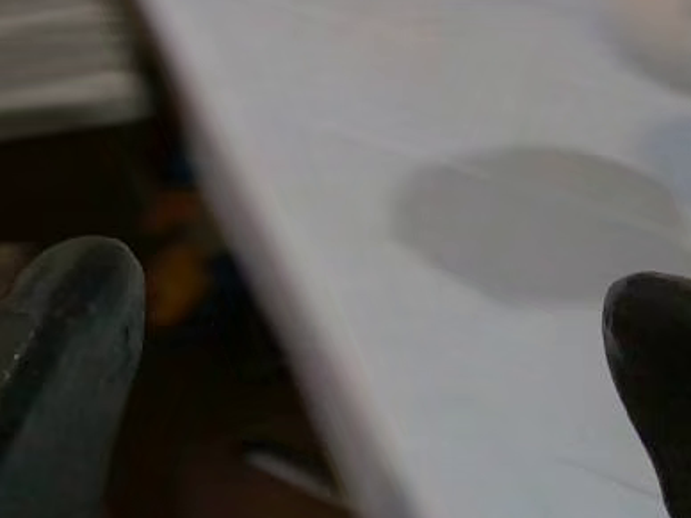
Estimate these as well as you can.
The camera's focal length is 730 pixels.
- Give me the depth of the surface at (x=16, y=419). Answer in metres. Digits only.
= 0.062
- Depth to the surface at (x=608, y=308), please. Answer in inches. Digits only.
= 4.1
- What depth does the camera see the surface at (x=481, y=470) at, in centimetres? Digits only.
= 17.2
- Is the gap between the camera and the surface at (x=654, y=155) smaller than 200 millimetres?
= No
